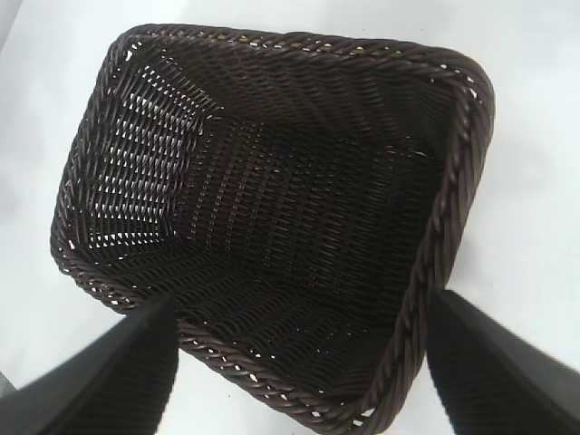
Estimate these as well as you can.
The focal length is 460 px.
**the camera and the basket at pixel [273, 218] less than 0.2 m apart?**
No

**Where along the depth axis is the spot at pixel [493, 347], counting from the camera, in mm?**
Its depth is about 88 mm.

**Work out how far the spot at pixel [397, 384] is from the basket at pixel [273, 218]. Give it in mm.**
Close to 198 mm.

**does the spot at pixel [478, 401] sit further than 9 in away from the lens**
No

